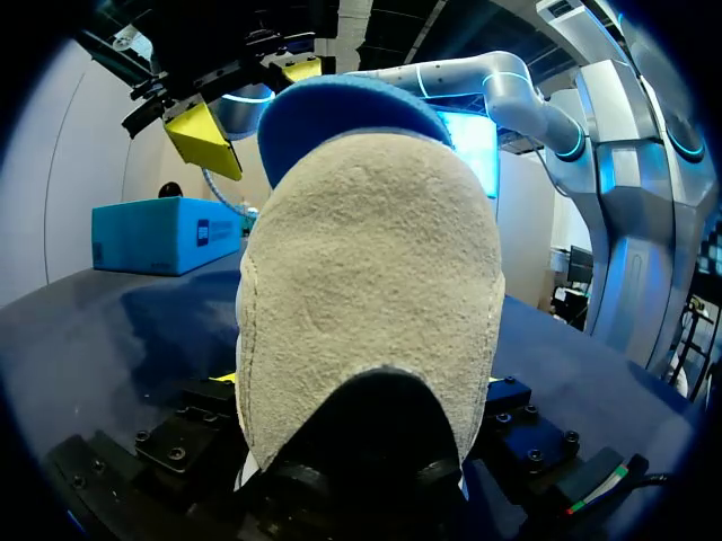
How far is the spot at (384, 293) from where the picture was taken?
approximately 4.8 centimetres
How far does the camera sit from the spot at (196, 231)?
approximately 39.1 centimetres
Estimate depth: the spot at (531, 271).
approximately 217.6 centimetres
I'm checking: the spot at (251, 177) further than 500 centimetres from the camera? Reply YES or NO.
NO
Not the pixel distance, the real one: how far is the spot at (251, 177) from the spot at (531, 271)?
approximately 325.6 centimetres
